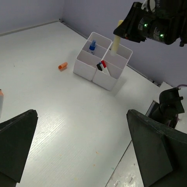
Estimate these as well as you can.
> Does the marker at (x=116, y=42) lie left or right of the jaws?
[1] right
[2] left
[1]
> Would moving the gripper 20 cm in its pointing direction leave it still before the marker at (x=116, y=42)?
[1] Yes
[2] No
[1]
